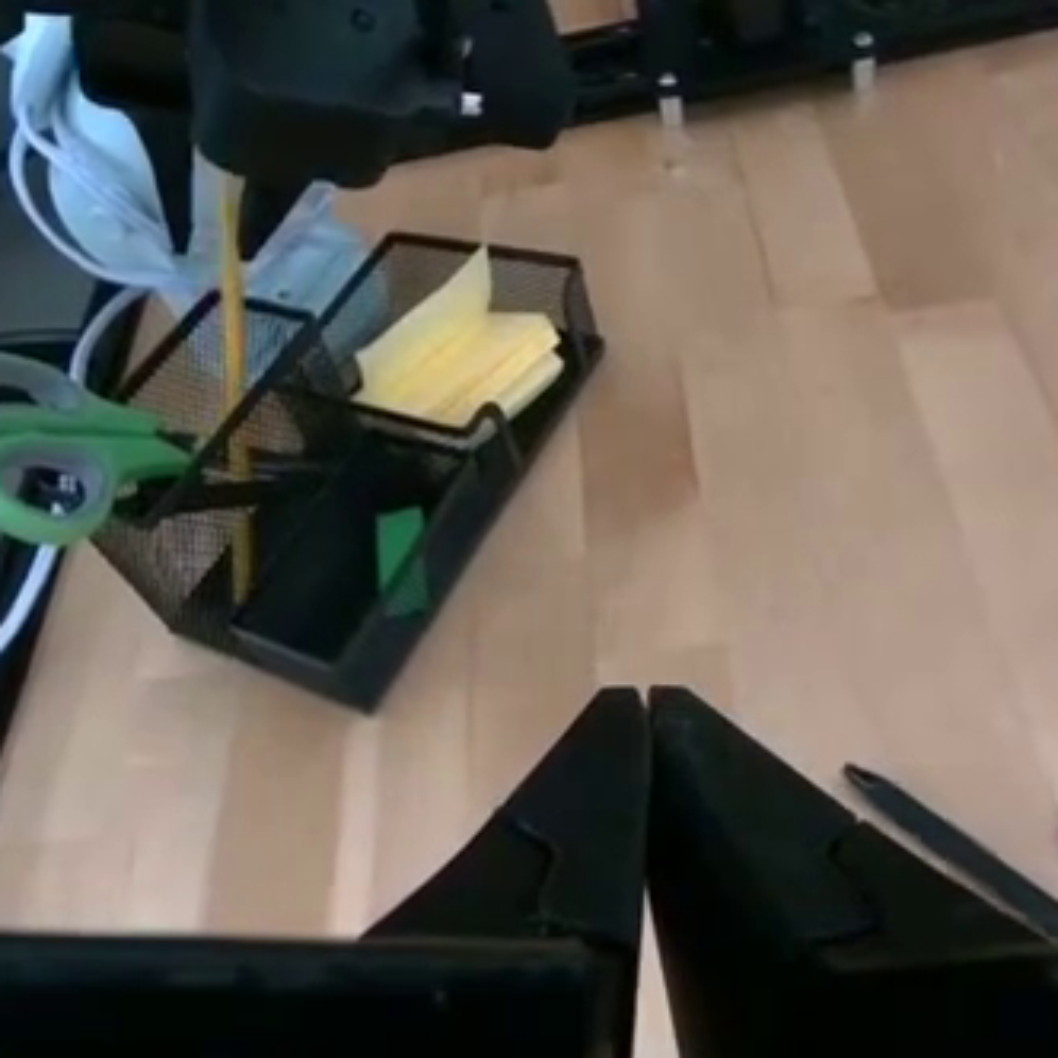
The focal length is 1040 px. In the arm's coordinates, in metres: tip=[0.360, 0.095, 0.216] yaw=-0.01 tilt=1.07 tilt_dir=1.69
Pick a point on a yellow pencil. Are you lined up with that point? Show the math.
Yellow pencil: at (231, 348)
Spot straight below the gripper: below the picture
Error right in the picture ≈ -0.157 m
Error up in the picture ≈ 0.247 m
Picture right, in the arm's axes = (cos(yaw), sin(yaw)) = (cos(-0.01), sin(-0.01)) = (1.000, -0.010)
Picture up, in the arm's axes = (-sin(yaw), cos(yaw)) = (0.010, 1.000)
Move = error right * picture right + error up * picture up = -0.157 * (1.000, -0.010) + 0.247 * (0.010, 1.000) = (-0.155, 0.249) m
Target = tip + move = (0.360, 0.095) + (-0.155, 0.249) = (0.205, 0.344) m
Distance to move = sqrt((-0.155)^2 + 0.249^2) = 0.293 m
Lined up (within 0.02 m)? 0.293 >= 0.02, so no
